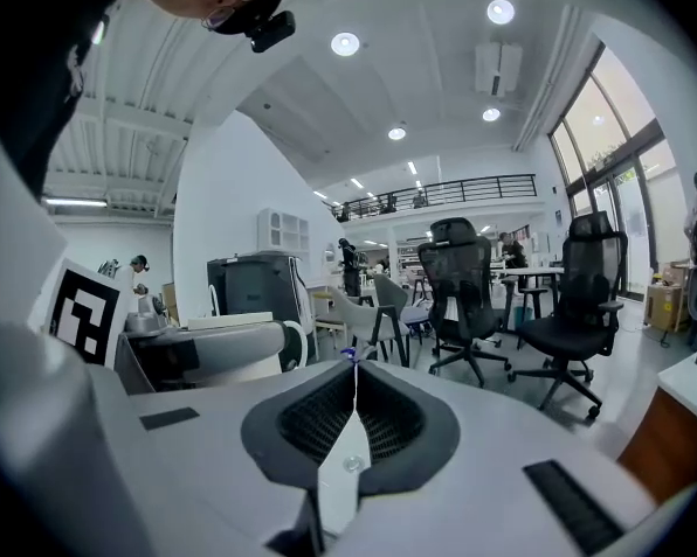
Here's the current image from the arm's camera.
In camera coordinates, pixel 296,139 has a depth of 531 cm.
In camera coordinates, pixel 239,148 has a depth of 218 cm.
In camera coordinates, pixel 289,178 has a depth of 331 cm.
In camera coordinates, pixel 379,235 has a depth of 662 cm.
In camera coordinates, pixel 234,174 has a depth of 216 cm.
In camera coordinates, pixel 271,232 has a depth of 260 cm.
